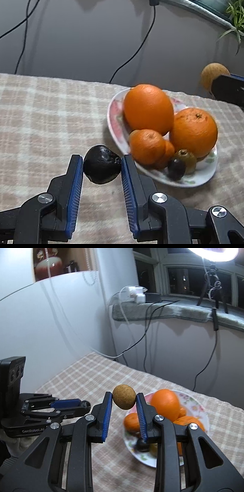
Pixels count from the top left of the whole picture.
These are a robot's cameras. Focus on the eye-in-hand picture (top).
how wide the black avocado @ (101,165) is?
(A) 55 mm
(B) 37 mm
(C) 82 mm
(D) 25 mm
(D)
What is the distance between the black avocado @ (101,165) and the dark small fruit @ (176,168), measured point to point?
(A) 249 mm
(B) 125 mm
(B)
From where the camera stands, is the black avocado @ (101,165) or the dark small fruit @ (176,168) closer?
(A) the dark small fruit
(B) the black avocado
(B)
